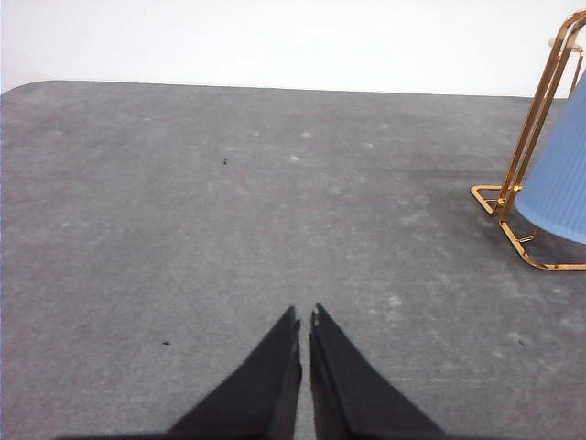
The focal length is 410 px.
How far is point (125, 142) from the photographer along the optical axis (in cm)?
49.3

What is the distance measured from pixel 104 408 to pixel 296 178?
279 millimetres

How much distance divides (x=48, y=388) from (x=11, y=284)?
0.103m

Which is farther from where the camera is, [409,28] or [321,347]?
[409,28]

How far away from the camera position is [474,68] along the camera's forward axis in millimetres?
690

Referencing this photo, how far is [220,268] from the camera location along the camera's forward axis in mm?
312

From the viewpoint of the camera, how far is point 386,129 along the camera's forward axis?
56.4 centimetres

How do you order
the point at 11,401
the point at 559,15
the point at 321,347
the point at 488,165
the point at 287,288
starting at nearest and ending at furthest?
the point at 321,347 < the point at 11,401 < the point at 287,288 < the point at 488,165 < the point at 559,15

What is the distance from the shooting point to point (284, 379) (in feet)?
0.276

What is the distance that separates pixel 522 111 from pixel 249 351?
60.5cm

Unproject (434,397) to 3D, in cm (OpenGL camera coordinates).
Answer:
(7.1, -9.7, -22.9)

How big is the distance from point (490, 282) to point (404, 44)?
484 mm

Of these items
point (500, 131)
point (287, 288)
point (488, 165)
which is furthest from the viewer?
point (500, 131)

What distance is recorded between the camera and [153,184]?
1.350ft

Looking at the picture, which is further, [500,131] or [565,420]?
[500,131]

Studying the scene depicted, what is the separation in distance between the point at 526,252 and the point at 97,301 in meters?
0.328

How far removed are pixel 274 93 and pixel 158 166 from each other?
295 mm

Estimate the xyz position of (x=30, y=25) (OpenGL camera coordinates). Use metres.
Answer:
(-0.424, 0.300, -0.641)

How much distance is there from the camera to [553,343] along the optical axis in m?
0.265

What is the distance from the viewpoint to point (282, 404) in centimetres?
8.1

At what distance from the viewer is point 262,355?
0.094 m

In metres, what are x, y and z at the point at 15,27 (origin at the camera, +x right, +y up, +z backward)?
(-0.450, 0.297, -0.643)

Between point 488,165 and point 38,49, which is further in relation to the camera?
point 38,49
